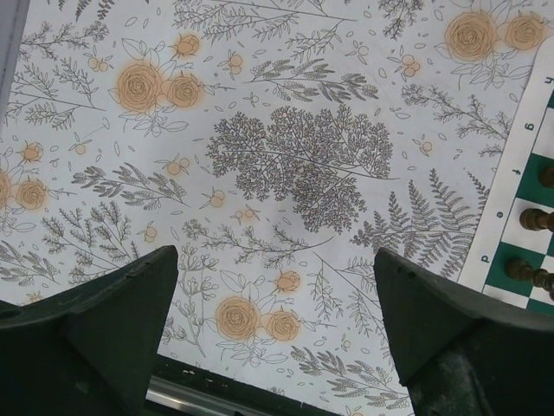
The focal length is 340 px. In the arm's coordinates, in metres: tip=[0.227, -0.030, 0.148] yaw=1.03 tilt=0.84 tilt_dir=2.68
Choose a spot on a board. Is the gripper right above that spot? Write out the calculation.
Board: pixel (500, 240)
Going straight down, the gripper lands at: (289, 229)
Error right in the image ~ 0.172 m
Error up in the image ~ -0.005 m
Image right, in the arm's axes = (cos(yaw), sin(yaw)) = (cos(1.03), sin(1.03)) = (0.515, 0.857)
Image up, in the arm's axes = (-sin(yaw), cos(yaw)) = (-0.857, 0.515)
Move = error right * image right + error up * image up = 0.172 * (0.515, 0.857) + (-0.005) * (-0.857, 0.515) = (0.093, 0.145) m
Goal = tip + move = (0.227, -0.030) + (0.093, 0.145) = (0.320, 0.115) m
Length of the move = sqrt(0.093**2 + 0.145**2) = 0.172 m
Lined up (within 0.02 m)? 0.172 >= 0.02, so no
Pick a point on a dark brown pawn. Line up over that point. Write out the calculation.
Dark brown pawn: pixel (533, 218)
Going straight down, the gripper lands at: (289, 229)
Error right in the image ~ 0.191 m
Error up in the image ~ 0.013 m
Image right, in the arm's axes = (cos(yaw), sin(yaw)) = (cos(1.03), sin(1.03)) = (0.515, 0.857)
Image up, in the arm's axes = (-sin(yaw), cos(yaw)) = (-0.857, 0.515)
Move = error right * image right + error up * image up = 0.191 * (0.515, 0.857) + 0.013 * (-0.857, 0.515) = (0.087, 0.170) m
Goal = tip + move = (0.227, -0.030) + (0.087, 0.170) = (0.314, 0.140) m
Length of the move = sqrt(0.087**2 + 0.170**2) = 0.191 m
Lined up already (within 0.02 m)? 0.191 >= 0.02, so no
